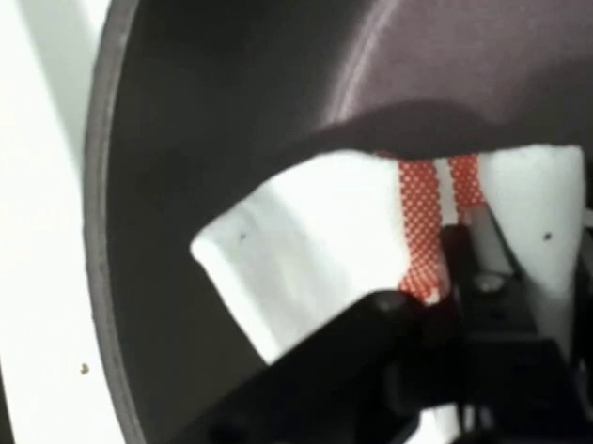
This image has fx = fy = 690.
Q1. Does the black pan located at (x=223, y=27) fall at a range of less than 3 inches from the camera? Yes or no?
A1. No.

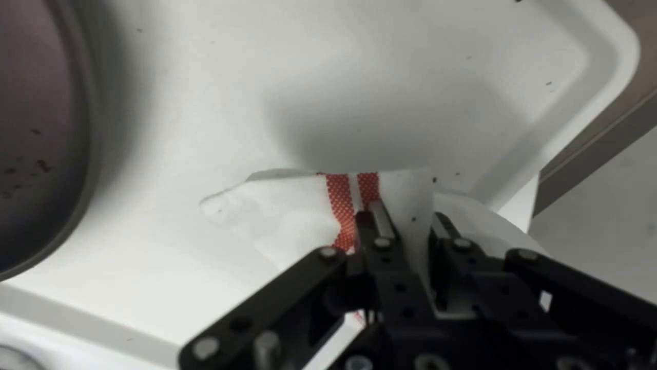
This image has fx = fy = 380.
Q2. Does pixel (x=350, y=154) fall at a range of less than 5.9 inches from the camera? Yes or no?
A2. No.

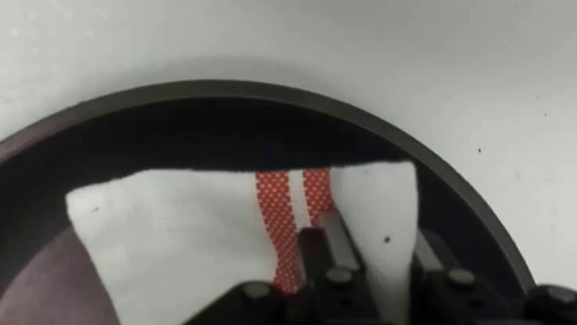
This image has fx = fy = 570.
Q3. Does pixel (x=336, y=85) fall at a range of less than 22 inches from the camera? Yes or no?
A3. Yes.

